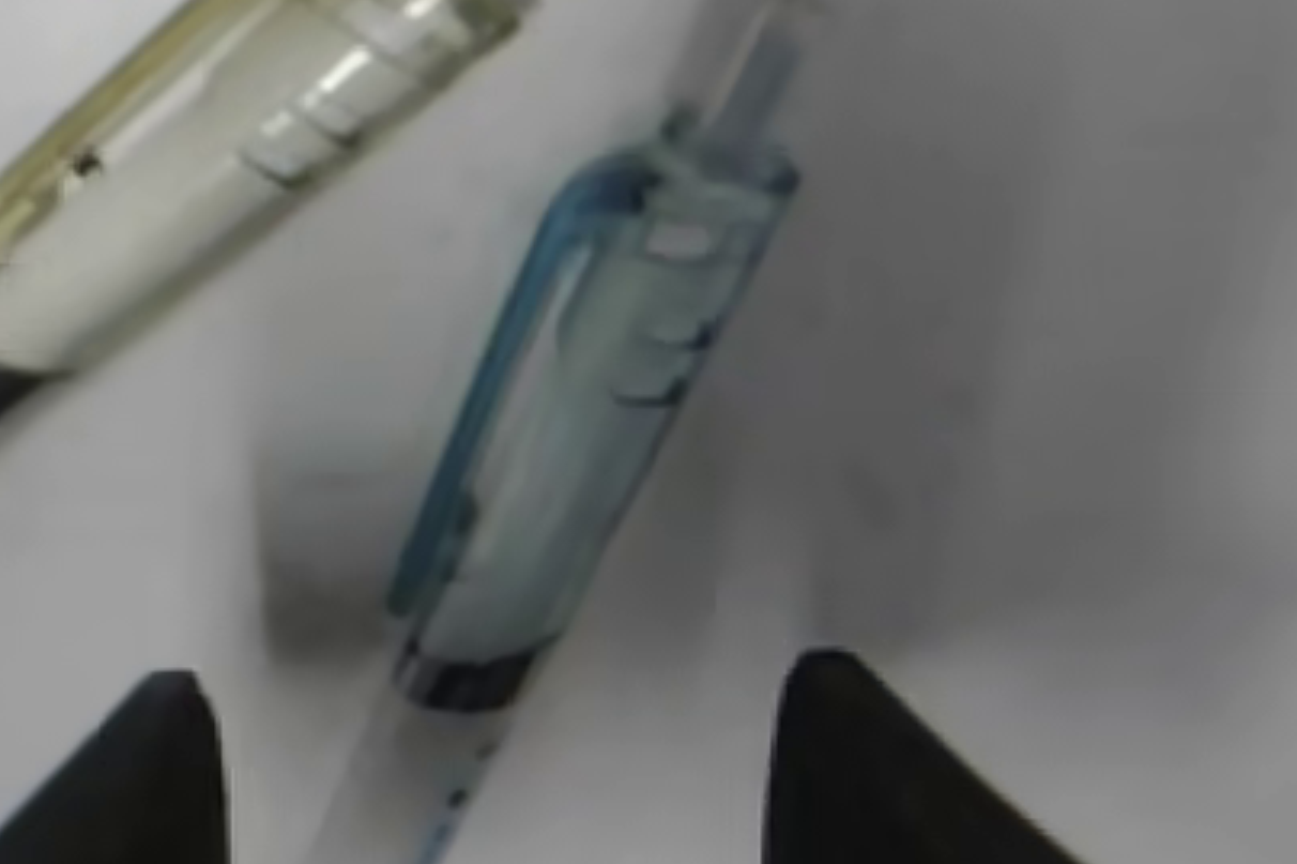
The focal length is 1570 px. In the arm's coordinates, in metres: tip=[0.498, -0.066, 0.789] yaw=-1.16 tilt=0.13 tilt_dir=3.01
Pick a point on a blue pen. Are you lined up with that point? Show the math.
Blue pen: pixel (544, 515)
Where the gripper would land: (506, 709)
Error right in the picture ≈ 0.003 m
Error up in the picture ≈ 0.016 m
Picture right, in the arm's axes = (cos(yaw), sin(yaw)) = (cos(-1.16), sin(-1.16)) = (0.399, -0.917)
Picture up, in the arm's axes = (-sin(yaw), cos(yaw)) = (0.917, 0.399)
Move = error right · picture right + error up · picture up = 0.003 · (0.399, -0.917) + 0.016 · (0.917, 0.399) = (0.016, 0.004) m
New position = tip + move = (0.498, -0.066) + (0.016, 0.004) = (0.514, -0.062) m
Distance to move = √(0.016² + 0.004²) = 0.016 m
Lined up (within 0.02 m)? 0.016 < 0.02, so yes
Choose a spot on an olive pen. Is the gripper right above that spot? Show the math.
Olive pen: pixel (97, 223)
Where the gripper would land: (506, 709)
Error right in the picture ≈ -0.029 m
Error up in the picture ≈ 0.040 m
Picture right, in the arm's axes = (cos(yaw), sin(yaw)) = (cos(-1.16), sin(-1.16)) = (0.399, -0.917)
Picture up, in the arm's axes = (-sin(yaw), cos(yaw)) = (0.917, 0.399)
Move = error right · picture right + error up · picture up = -0.029 · (0.399, -0.917) + 0.040 · (0.917, 0.399) = (0.025, 0.043) m
New position = tip + move = (0.498, -0.066) + (0.025, 0.043) = (0.523, -0.023) m
Distance to move = √(0.025² + 0.043²) = 0.050 m
Lined up (within 0.02 m)? 0.050 ≥ 0.02, so no
